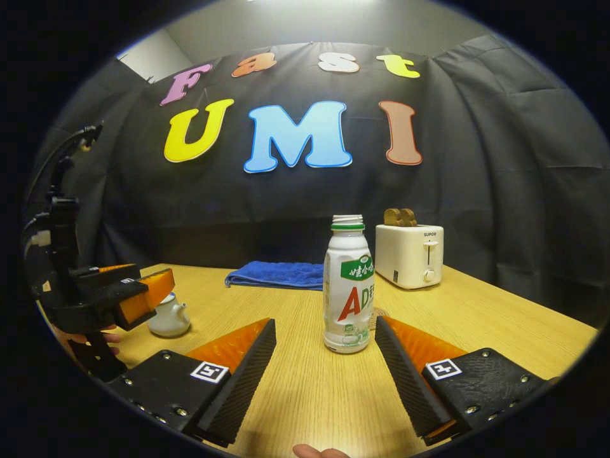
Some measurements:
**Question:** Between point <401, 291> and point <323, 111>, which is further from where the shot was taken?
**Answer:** Point <323, 111>

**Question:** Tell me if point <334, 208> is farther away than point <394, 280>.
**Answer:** Yes

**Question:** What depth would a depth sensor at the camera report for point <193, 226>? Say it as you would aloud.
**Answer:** Six hundred fifty-seven millimetres

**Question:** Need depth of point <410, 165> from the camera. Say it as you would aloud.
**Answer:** Six hundred six millimetres

